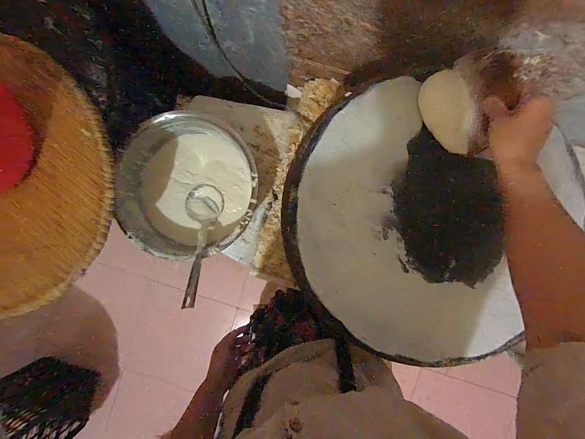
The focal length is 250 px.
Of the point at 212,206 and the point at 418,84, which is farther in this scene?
the point at 212,206

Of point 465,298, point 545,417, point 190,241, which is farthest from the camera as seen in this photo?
point 190,241

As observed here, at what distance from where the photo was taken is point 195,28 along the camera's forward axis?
0.675 metres

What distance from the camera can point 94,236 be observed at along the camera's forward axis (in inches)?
21.76

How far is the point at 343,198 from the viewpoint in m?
0.467

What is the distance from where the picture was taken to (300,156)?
1.574ft

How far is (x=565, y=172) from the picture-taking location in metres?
0.449

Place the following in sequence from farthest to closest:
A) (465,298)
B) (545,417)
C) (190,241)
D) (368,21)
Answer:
(190,241) > (368,21) > (465,298) > (545,417)

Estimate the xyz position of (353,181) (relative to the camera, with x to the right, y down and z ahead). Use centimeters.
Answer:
(11.4, -7.0, 46.7)

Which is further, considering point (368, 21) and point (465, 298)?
point (368, 21)

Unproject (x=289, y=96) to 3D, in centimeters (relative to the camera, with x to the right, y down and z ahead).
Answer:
(-0.9, -43.9, 89.7)

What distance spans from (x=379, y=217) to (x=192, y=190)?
0.545 meters

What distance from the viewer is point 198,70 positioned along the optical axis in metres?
0.769

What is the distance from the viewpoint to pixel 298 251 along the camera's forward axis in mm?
475

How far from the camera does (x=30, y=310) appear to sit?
48.4 cm

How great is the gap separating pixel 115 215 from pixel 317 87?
66.0 centimetres

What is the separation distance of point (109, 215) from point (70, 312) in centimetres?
24.7

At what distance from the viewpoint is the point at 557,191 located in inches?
17.90

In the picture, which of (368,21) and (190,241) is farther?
(190,241)

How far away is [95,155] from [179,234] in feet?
0.915

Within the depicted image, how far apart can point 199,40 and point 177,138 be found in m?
0.280

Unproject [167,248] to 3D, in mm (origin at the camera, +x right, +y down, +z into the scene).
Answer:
(-344, 79, 692)

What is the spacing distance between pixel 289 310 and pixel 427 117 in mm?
438
